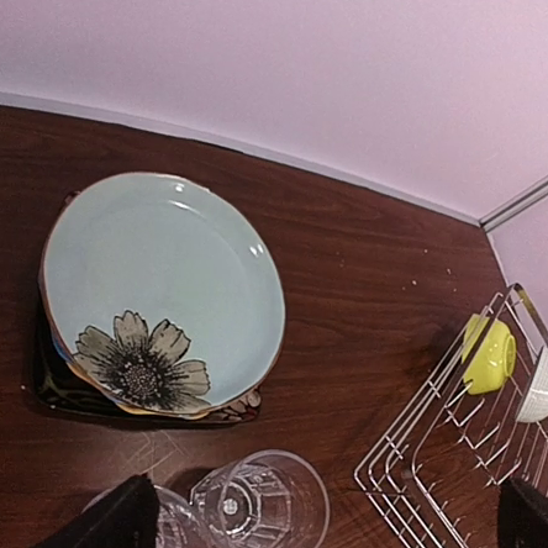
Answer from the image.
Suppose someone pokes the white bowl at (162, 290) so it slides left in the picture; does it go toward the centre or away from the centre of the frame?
Away from the centre.
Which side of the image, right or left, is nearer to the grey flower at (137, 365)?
Left.
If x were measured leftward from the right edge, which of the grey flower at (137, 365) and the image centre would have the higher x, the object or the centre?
The object.
